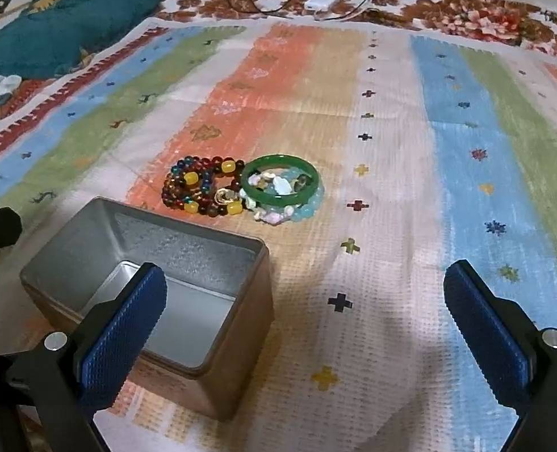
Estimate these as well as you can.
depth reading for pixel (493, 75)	51.9 centimetres
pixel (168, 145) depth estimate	39.9 centimetres
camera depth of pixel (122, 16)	75.9 centimetres
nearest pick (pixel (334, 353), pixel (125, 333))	Pixel (125, 333)
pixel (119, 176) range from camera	35.9 centimetres
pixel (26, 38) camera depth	60.5 centimetres
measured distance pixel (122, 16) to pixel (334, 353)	96.4 centimetres
